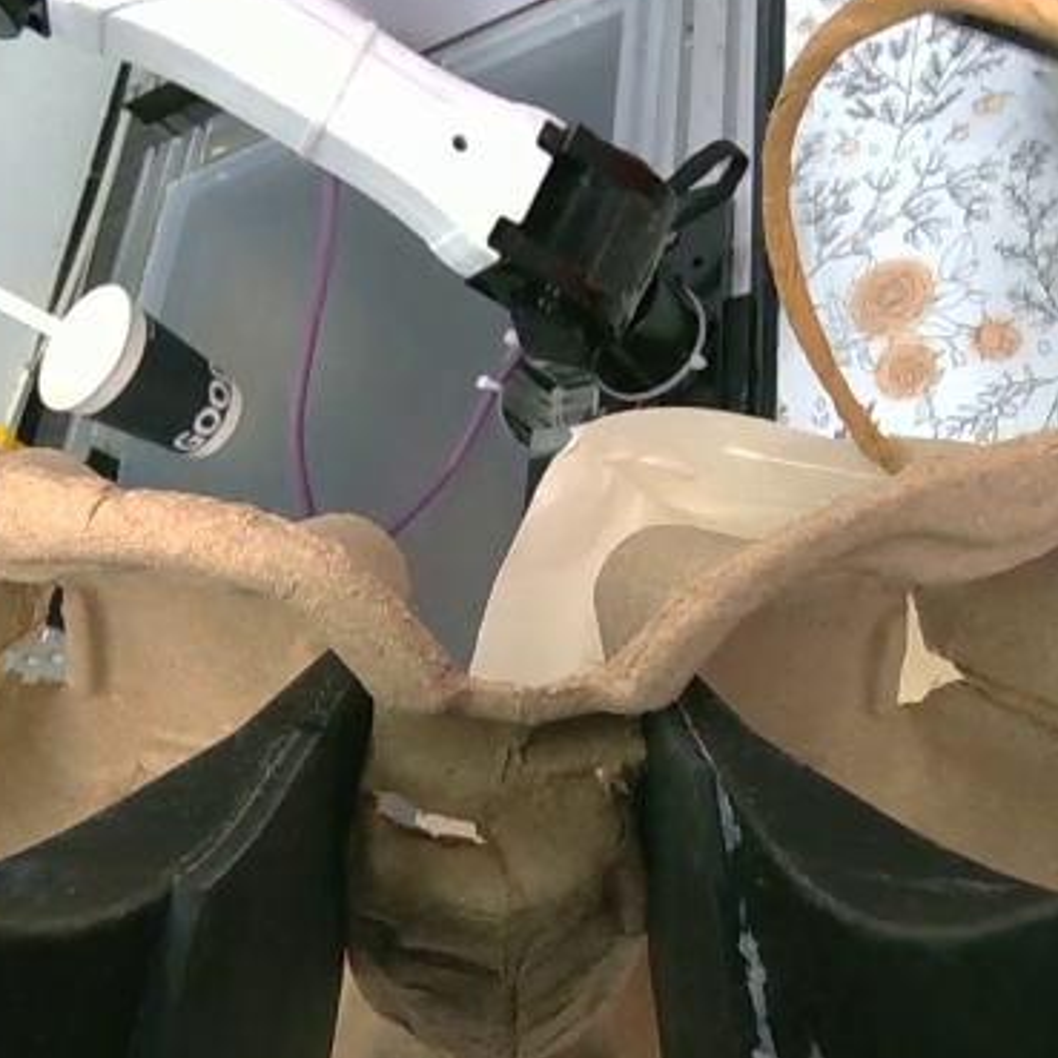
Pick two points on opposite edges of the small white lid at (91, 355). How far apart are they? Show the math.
Physical size ≈ 8.7 cm
Edge pixels: (54, 411), (131, 297)
Size in the image = sqrt((131 - 54)^2 + (411 - 297)^2) = 138 px
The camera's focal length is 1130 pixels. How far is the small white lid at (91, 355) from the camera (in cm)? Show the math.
Distance = focal length * physical size / size in the image = 1130 * 8.7 / 138 = 71.2 cm
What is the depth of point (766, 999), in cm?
6.8
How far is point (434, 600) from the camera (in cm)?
61.7
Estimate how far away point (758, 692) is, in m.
0.138
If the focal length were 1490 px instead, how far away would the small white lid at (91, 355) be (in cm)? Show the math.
Distance = focal length * physical size / size in the image = 1490 * 8.7 / 138 = 93.9 cm
